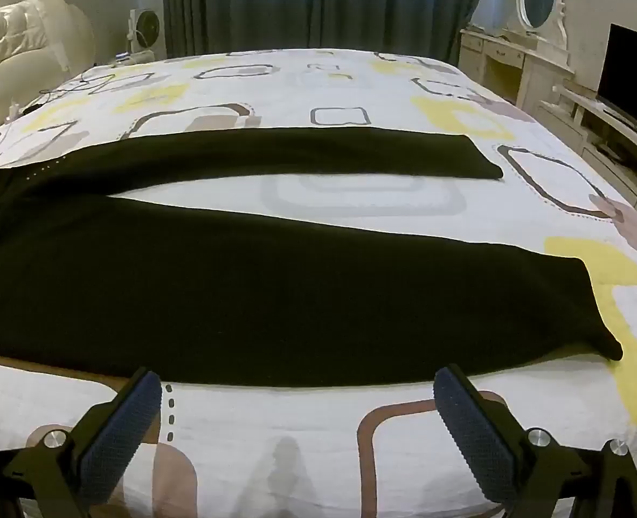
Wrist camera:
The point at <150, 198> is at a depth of 352 millimetres.
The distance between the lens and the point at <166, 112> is 609 millimetres.
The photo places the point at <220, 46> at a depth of 2443 millimetres.
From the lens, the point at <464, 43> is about 2299 millimetres away.
